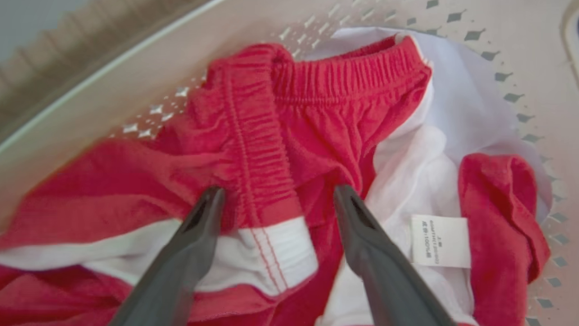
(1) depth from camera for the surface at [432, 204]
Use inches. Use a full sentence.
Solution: Seen from the camera, the surface at [432, 204] lies at a depth of 5.5 in.
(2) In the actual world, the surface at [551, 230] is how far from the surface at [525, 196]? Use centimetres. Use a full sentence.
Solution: The actual distance between the surface at [551, 230] and the surface at [525, 196] is close to 3.0 cm.
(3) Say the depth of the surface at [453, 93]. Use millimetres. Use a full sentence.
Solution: From the lens, the surface at [453, 93] is about 153 mm away.
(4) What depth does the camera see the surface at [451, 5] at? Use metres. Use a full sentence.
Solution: The camera is separated from the surface at [451, 5] by 0.129 m.
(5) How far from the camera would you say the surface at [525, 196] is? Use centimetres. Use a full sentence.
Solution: The camera is separated from the surface at [525, 196] by 14.3 cm.
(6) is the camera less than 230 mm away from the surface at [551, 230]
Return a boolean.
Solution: true
